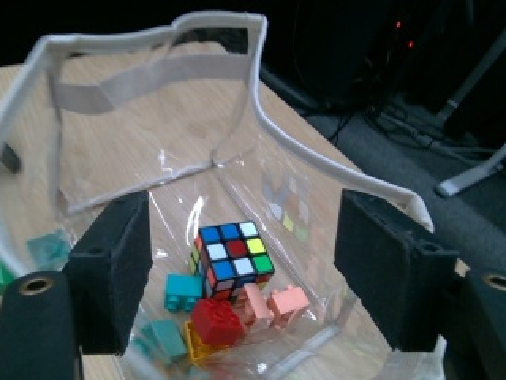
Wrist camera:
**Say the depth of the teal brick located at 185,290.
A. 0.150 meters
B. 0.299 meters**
B. 0.299 meters

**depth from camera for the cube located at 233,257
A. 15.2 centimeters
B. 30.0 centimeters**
B. 30.0 centimeters

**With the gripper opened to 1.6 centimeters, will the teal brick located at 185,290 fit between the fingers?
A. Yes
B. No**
B. No

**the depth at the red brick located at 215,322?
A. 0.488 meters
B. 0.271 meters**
B. 0.271 meters

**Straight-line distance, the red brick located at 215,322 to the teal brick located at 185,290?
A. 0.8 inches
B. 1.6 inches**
B. 1.6 inches

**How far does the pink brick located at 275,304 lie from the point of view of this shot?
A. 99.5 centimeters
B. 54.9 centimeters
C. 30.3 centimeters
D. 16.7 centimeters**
C. 30.3 centimeters

